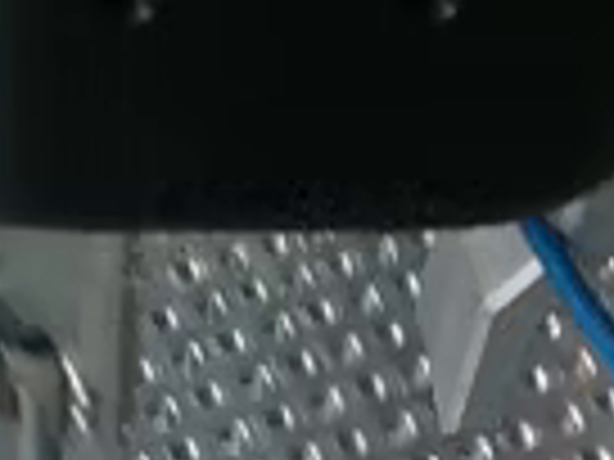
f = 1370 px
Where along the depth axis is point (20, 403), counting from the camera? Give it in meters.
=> Estimated at 0.227 meters.
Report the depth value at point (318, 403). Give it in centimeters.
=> 37.5 centimeters.
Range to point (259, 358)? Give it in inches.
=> Maybe 15.0 inches.
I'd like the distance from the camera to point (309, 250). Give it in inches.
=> 16.2 inches.
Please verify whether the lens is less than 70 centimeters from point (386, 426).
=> Yes
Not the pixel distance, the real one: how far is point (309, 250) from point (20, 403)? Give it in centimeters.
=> About 19.2 centimeters apart.
